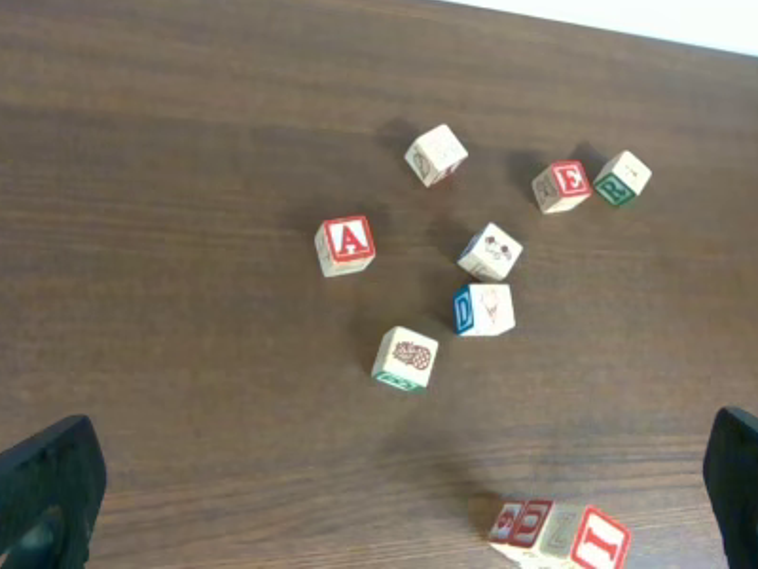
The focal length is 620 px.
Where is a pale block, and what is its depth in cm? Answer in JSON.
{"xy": [489, 256], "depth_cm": 43.7}
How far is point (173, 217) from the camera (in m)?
0.41
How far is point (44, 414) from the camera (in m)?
0.34
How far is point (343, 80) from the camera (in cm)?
49.3
